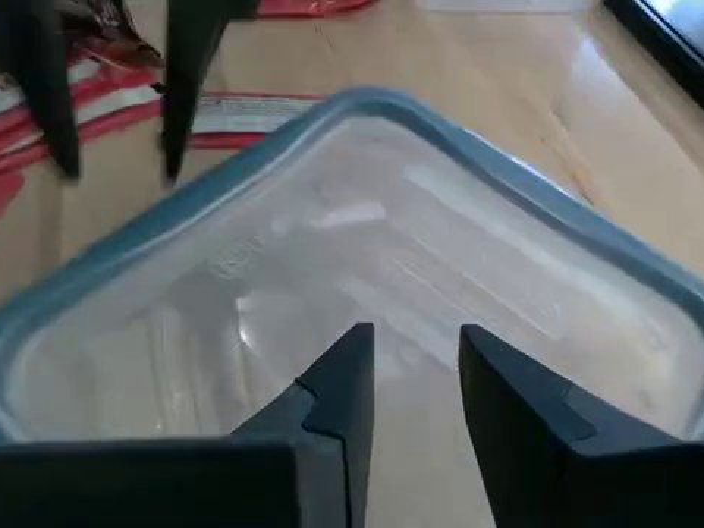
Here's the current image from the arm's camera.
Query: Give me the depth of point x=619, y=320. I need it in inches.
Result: Approximately 9.0 inches
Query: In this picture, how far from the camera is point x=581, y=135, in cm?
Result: Approximately 32.3 centimetres
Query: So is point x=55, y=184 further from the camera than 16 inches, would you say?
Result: No
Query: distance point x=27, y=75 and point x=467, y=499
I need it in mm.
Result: Approximately 209 millimetres
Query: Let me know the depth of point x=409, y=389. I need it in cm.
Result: Approximately 20.1 centimetres
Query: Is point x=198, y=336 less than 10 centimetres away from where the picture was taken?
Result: No
